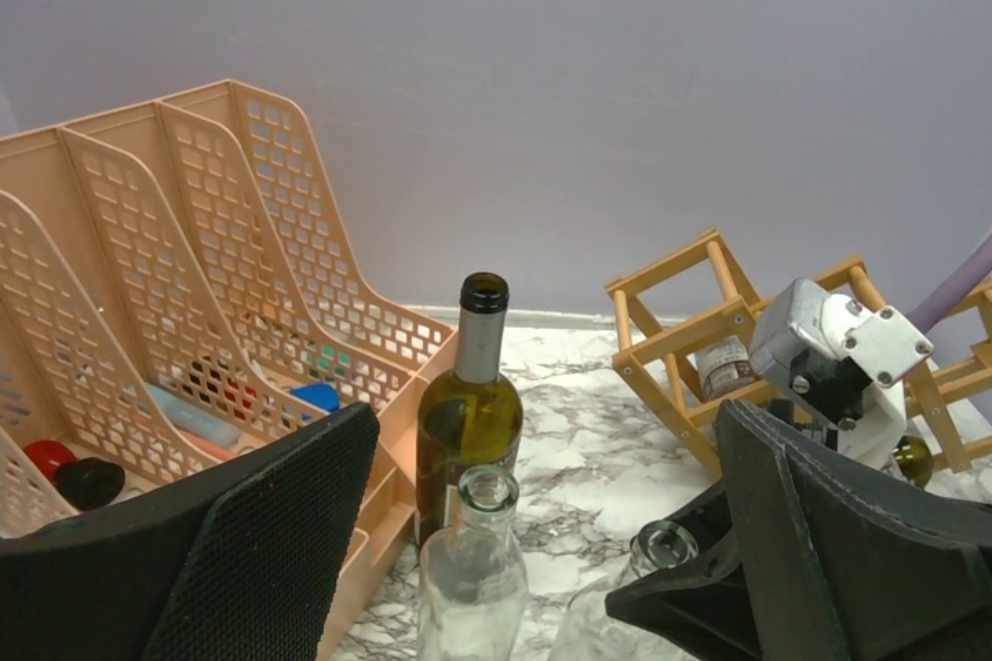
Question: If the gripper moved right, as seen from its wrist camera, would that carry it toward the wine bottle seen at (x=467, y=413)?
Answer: no

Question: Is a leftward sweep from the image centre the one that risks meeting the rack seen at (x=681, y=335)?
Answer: no

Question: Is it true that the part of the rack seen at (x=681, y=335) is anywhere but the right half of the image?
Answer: no

